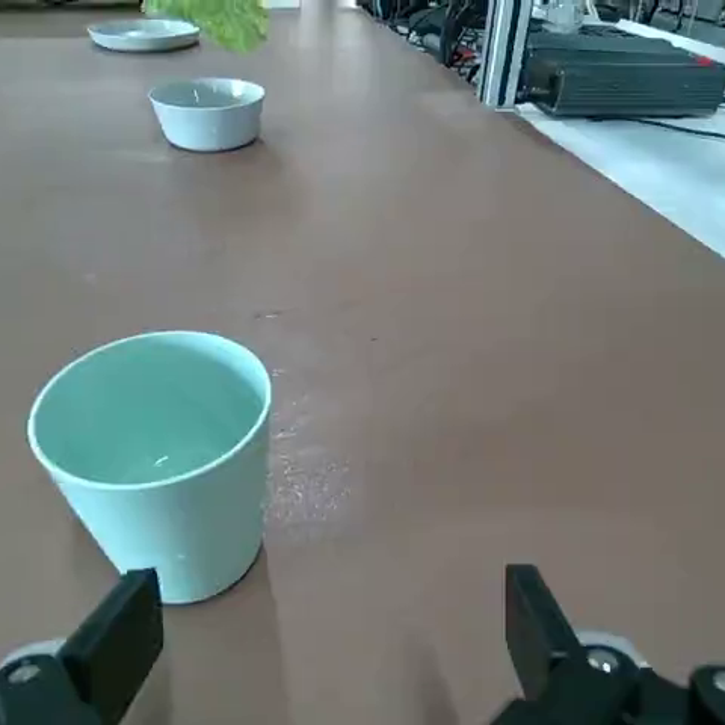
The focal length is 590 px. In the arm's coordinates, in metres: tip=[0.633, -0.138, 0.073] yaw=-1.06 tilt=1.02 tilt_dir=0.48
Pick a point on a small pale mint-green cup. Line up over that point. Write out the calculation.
Small pale mint-green cup: pixel (148, 431)
Where the gripper would land: (337, 690)
Error right in the picture ≈ -0.081 m
Error up in the picture ≈ 0.085 m
Picture right, in the arm's axes = (cos(yaw), sin(yaw)) = (cos(-1.06), sin(-1.06)) = (0.489, -0.872)
Picture up, in the arm's axes = (-sin(yaw), cos(yaw)) = (0.872, 0.489)
Move = error right * picture right + error up * picture up = -0.081 * (0.489, -0.872) + 0.085 * (0.872, 0.489) = (0.035, 0.112) m
Goal = tip + move = (0.633, -0.138) + (0.035, 0.112) = (0.668, -0.026) m
Distance to move = sqrt(0.035^2 + 0.112^2) = 0.117 m
Lined up before moving (within 0.02 m)? 0.117 >= 0.02, so no
